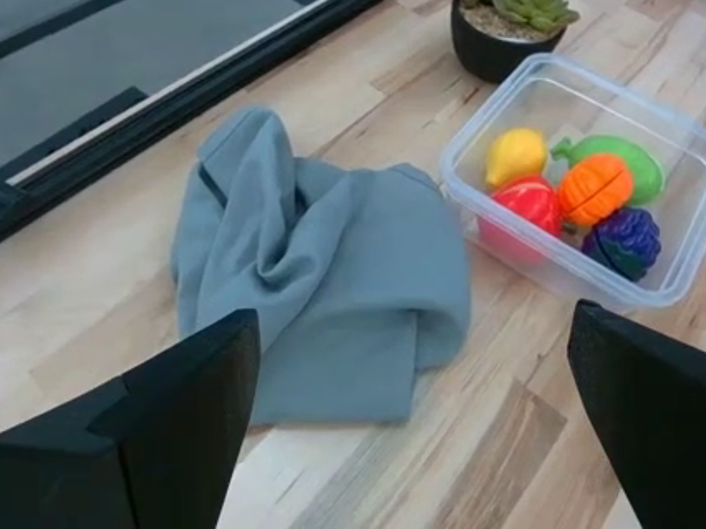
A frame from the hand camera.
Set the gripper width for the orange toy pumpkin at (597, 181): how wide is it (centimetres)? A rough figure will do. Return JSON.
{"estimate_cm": 5}
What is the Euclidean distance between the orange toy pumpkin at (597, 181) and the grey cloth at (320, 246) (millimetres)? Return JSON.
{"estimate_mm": 196}
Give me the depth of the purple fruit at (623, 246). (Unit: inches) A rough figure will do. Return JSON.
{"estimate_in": 14}
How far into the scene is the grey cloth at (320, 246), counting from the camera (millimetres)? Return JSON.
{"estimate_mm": 303}
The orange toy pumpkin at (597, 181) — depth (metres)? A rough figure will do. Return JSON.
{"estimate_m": 0.36}
